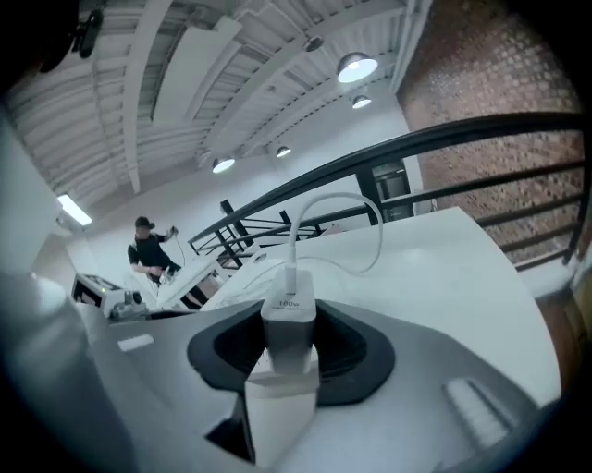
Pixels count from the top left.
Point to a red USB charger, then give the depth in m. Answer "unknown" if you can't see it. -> unknown
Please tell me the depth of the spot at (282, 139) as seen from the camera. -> 5.01 meters
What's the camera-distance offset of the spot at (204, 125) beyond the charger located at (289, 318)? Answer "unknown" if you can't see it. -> 2.26 meters
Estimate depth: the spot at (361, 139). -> 3.83 meters
